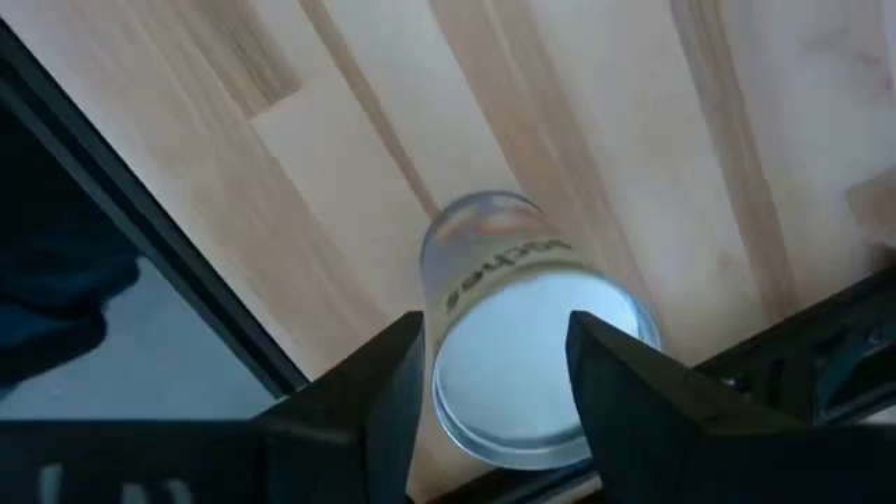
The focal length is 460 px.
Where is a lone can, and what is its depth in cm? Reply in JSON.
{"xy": [521, 333], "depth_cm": 12.4}
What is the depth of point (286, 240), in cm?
20.9
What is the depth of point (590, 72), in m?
0.197
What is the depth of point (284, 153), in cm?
19.6
